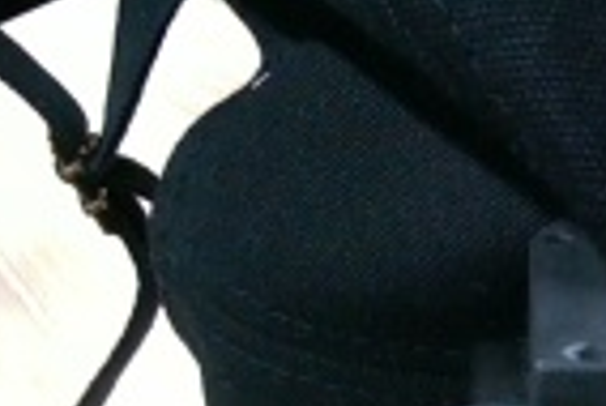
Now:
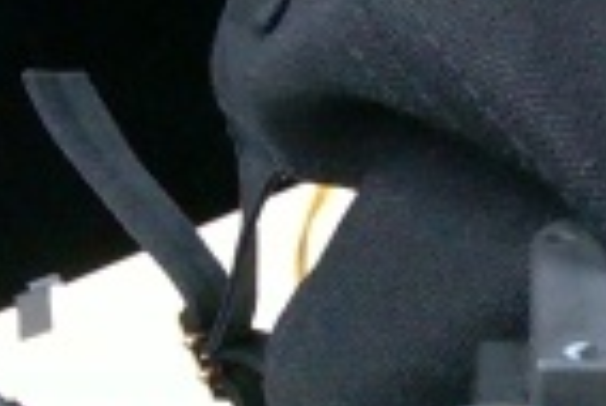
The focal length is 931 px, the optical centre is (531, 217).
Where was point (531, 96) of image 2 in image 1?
moved
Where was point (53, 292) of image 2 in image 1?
out of view
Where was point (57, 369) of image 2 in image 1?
out of view
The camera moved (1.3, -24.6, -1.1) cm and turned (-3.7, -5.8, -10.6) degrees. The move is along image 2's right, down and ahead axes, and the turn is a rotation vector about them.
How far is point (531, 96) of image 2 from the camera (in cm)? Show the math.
Match in image 1: it moved, so can't triangulate
Depth by eye ≈ 10.6 cm
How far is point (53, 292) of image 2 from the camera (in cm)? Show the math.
Match in image 1: out of view, so can't triangulate
Depth by eye ≈ 61.4 cm
